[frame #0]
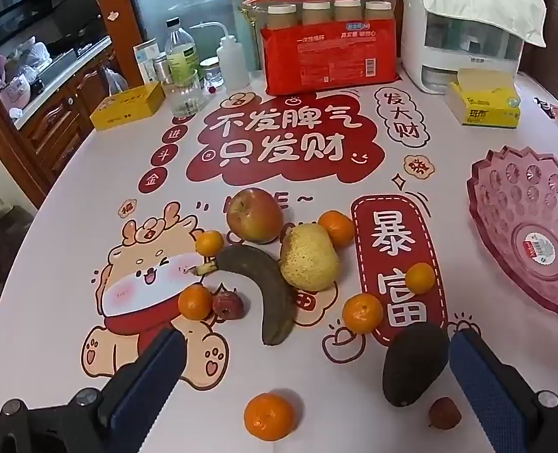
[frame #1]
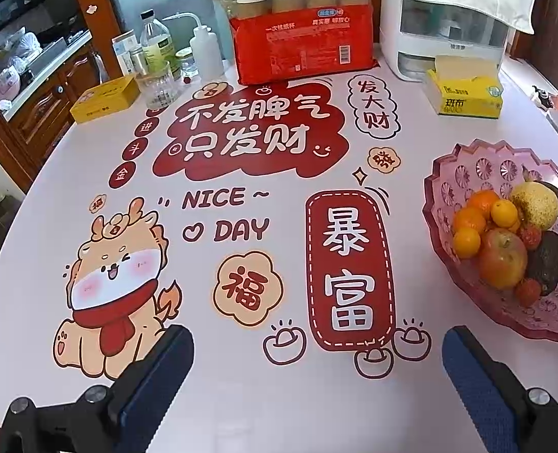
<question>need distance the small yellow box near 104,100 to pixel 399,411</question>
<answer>approx. 82.7 cm</answer>
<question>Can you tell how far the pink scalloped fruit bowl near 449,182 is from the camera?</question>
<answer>approx. 33.7 cm</answer>
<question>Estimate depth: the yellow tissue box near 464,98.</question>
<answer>approx. 45.0 cm</answer>
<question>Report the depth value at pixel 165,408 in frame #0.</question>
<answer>approx. 27.9 cm</answer>
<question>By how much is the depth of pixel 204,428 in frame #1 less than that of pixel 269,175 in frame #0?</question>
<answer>20.8 cm</answer>
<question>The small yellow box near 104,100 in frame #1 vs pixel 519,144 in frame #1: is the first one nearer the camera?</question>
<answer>no</answer>
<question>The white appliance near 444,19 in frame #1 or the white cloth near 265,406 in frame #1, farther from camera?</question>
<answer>the white appliance</answer>
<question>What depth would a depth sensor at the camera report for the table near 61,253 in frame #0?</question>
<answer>approx. 44.6 cm</answer>
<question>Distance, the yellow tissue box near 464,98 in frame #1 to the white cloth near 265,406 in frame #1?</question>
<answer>approx. 55.9 cm</answer>
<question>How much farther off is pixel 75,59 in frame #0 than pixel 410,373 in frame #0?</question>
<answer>approx. 116.4 cm</answer>
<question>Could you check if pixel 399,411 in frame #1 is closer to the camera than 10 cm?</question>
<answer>no</answer>
